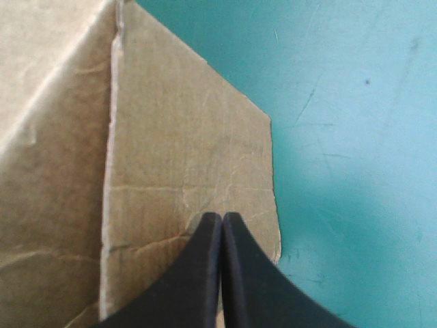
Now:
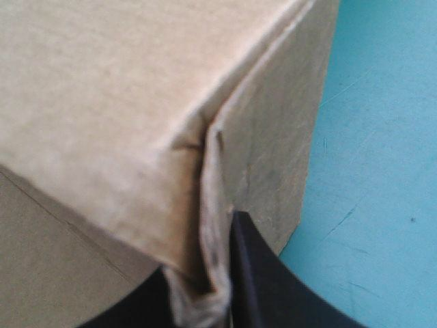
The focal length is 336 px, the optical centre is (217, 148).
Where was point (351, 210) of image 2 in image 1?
[313, 91]
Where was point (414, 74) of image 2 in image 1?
out of view
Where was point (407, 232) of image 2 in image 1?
[365, 95]
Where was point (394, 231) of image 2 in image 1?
[353, 98]
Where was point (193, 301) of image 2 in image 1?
on the gripper
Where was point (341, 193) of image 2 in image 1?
[300, 79]
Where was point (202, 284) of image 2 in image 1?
on the gripper
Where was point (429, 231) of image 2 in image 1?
[384, 87]
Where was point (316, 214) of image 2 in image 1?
[283, 105]
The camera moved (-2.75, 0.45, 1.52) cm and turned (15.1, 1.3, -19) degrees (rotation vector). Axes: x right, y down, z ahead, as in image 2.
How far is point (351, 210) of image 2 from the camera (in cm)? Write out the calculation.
In image 1: (313, 91)
Lens distortion: small
With the camera's turn undone = (313, 91) rotated by (-15.1, -1.3, 19) degrees = (304, 212)
Disparity in x = 304 - 351 = -47 px
Pixels from centre = 304 - 217 = 87 px
Depth = (focal length * move right - pixels from centre * move ahead) / disparity = (336 * (-2.75) - 87 * 1.52) / (-47) = (-924 - 132.24) / (-47) = -1056.24 / (-47) = 22.5 cm
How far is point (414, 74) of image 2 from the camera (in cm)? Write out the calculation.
In image 1: out of view, so can't triangulate
Estimated depth: about 24.9 cm
